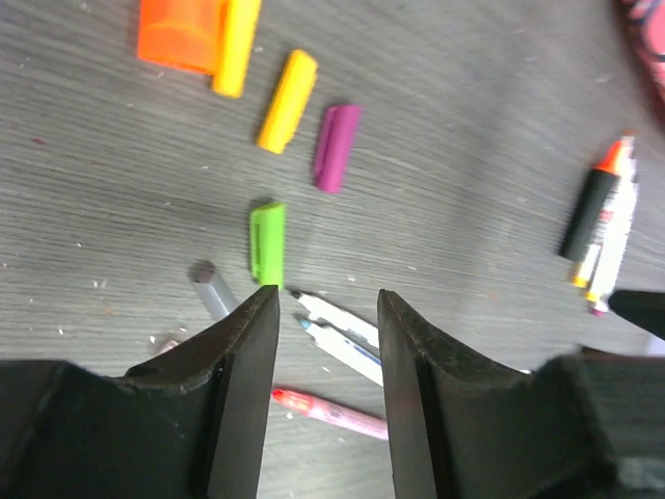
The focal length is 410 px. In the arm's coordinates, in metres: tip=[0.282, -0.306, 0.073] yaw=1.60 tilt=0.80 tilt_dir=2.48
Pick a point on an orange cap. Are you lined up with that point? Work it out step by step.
Orange cap: pixel (179, 30)
Going straight down, the gripper lands at: (272, 262)
Error right in the picture: about -0.034 m
Error up in the picture: about 0.091 m
Picture right, in the arm's axes = (cos(yaw), sin(yaw)) = (cos(1.60), sin(1.60)) = (-0.029, 1.000)
Picture up, in the arm's axes = (-sin(yaw), cos(yaw)) = (-1.000, -0.029)
Move = error right * picture right + error up * picture up = -0.034 * (-0.029, 1.000) + 0.091 * (-1.000, -0.029) = (-0.090, -0.037) m
New position = tip + move = (0.282, -0.306) + (-0.090, -0.037) = (0.192, -0.343) m
Length of the move = sqrt((-0.090)^2 + (-0.037)^2) = 0.097 m
Lined up (within 0.02 m)? 0.097 >= 0.02, so no
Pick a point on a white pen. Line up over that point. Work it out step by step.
White pen: pixel (343, 319)
Going straight down, the gripper lands at: (272, 262)
Error right in the picture: about 0.044 m
Error up in the picture: about -0.042 m
Picture right, in the arm's axes = (cos(yaw), sin(yaw)) = (cos(1.60), sin(1.60)) = (-0.029, 1.000)
Picture up, in the arm's axes = (-sin(yaw), cos(yaw)) = (-1.000, -0.029)
Move = error right * picture right + error up * picture up = 0.044 * (-0.029, 1.000) + (-0.042) * (-1.000, -0.029) = (0.041, 0.045) m
New position = tip + move = (0.282, -0.306) + (0.041, 0.045) = (0.323, -0.261) m
Length of the move = sqrt(0.041^2 + 0.045^2) = 0.061 m
Lined up before the move (within 0.02 m)? 0.061 >= 0.02, so no
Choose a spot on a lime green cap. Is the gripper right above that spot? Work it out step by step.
Lime green cap: pixel (268, 217)
Going straight down, the gripper lands at: (272, 262)
Error right in the picture: about -0.001 m
Error up in the picture: about 0.021 m
Picture right, in the arm's axes = (cos(yaw), sin(yaw)) = (cos(1.60), sin(1.60)) = (-0.029, 1.000)
Picture up, in the arm's axes = (-sin(yaw), cos(yaw)) = (-1.000, -0.029)
Move = error right * picture right + error up * picture up = -0.001 * (-0.029, 1.000) + 0.021 * (-1.000, -0.029) = (-0.021, -0.002) m
New position = tip + move = (0.282, -0.306) + (-0.021, -0.002) = (0.261, -0.308) m
Length of the move = sqrt((-0.021)^2 + (-0.002)^2) = 0.021 m
Lined up (within 0.02 m)? 0.021 >= 0.02, so no
